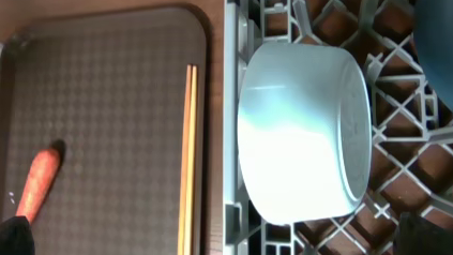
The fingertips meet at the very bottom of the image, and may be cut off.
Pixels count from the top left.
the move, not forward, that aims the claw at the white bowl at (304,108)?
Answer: Right by 4.4 cm; up by 0.2 cm
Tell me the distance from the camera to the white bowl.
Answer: 17.6 cm
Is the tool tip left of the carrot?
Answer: No
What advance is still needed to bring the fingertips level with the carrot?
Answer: 28.9 cm
